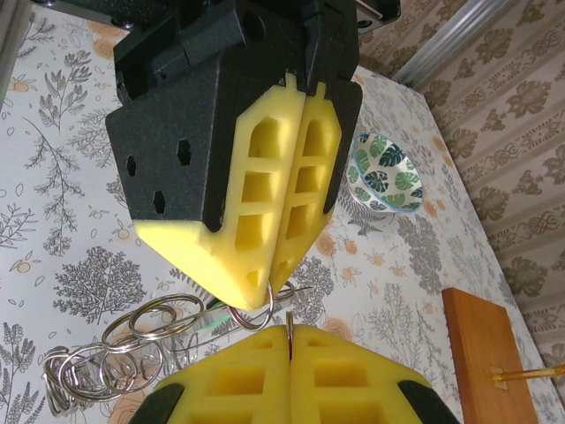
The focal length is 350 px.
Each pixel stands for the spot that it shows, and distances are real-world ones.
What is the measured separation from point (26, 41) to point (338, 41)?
0.38 meters

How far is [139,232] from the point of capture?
0.307 ft

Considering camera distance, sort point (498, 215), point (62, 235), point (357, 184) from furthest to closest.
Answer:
point (498, 215) → point (357, 184) → point (62, 235)

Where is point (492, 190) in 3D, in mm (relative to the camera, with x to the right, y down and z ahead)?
(388, -40, 640)

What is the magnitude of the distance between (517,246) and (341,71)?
2.090 ft

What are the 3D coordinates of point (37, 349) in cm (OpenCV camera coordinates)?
(-16.5, 9.2, 22.7)

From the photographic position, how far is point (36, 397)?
8.53 inches

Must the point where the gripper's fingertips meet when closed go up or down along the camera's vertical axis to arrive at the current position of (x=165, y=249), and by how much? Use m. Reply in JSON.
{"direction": "up", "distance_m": 0.026}

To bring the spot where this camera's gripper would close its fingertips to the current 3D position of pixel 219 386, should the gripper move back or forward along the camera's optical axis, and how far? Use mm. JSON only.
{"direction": "back", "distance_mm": 23}

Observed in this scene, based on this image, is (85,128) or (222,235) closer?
(222,235)

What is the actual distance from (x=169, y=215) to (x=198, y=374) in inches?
1.40

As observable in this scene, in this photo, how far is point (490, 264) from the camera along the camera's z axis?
58.2 cm

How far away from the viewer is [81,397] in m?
0.22

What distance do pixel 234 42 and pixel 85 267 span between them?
0.836 ft

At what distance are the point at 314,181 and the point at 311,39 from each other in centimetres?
3.8

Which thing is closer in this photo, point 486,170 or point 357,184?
point 357,184

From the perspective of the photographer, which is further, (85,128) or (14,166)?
(85,128)

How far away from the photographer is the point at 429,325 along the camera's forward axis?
43.3 centimetres

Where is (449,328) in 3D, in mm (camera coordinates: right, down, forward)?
(215, 152, 446)

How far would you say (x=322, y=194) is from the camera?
4.17 inches

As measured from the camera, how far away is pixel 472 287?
521mm

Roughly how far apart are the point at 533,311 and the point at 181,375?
664 millimetres

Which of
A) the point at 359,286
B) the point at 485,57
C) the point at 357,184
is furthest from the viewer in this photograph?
the point at 485,57

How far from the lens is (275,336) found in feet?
0.27

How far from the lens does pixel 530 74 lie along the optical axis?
607 millimetres

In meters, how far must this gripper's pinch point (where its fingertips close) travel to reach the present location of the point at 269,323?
0.24

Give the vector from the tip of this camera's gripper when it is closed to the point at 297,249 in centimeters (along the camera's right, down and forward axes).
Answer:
(0.3, -2.4, 1.3)
